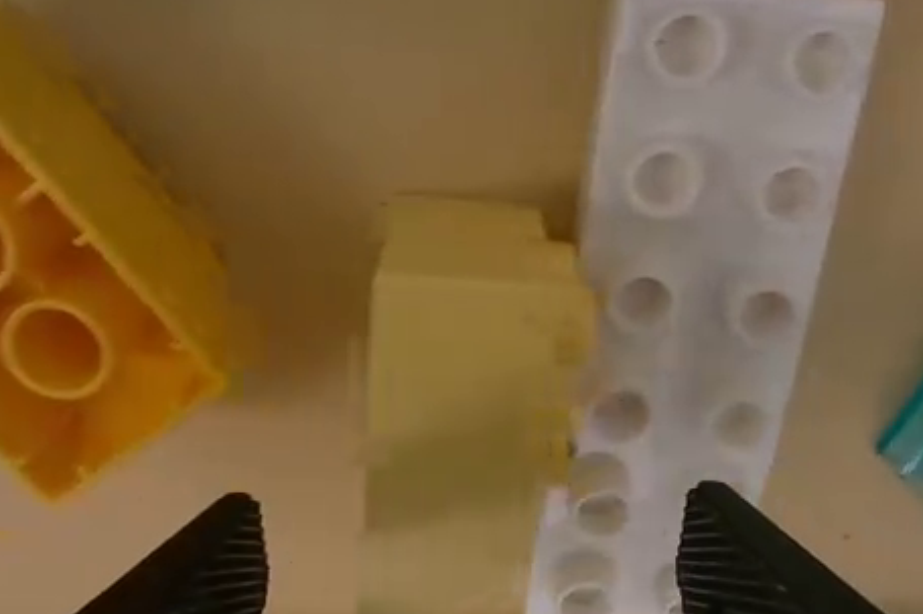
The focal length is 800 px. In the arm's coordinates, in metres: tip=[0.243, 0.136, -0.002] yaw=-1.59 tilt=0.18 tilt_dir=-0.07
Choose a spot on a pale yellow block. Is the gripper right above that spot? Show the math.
Pale yellow block: at (465, 402)
Spot straight below the gripper: (475, 533)
Gap right in the image ≈ -0.001 m
Gap up in the image ≈ 0.018 m
Image right, in the arm's axes = (cos(yaw), sin(yaw)) = (cos(-1.59), sin(-1.59)) = (-0.019, -1.000)
Image up, in the arm's axes = (-sin(yaw), cos(yaw)) = (1.000, -0.019)
Move = gap right · image right + gap up · image up = -0.001 · (-0.019, -1.000) + 0.018 · (1.000, -0.019) = (0.018, 0.001) m
Goal = tip + move = (0.243, 0.136) + (0.018, 0.001) = (0.261, 0.137) m
Distance to move = √(0.018² + 0.001²) = 0.018 m
Lined up (within 0.02 m)? 0.018 < 0.02, so yes
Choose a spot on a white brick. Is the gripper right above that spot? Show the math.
White brick: at (721, 199)
Spot straight below the gripper: (475, 533)
Gap right in the image ≈ 0.032 m
Gap up in the image ≈ 0.037 m
Image right, in the arm's axes = (cos(yaw), sin(yaw)) = (cos(-1.59), sin(-1.59)) = (-0.019, -1.000)
Image up, in the arm's axes = (-sin(yaw), cos(yaw)) = (1.000, -0.019)
Move = gap right · image right + gap up · image up = 0.032 · (-0.019, -1.000) + 0.037 · (1.000, -0.019) = (0.036, -0.033) m
Goal = tip + move = (0.243, 0.136) + (0.036, -0.033) = (0.279, 0.103) m
Distance to move = √(0.036² + (-0.033)²) = 0.049 m
Lined up (within 0.02 m)? 0.049 ≥ 0.02, so no
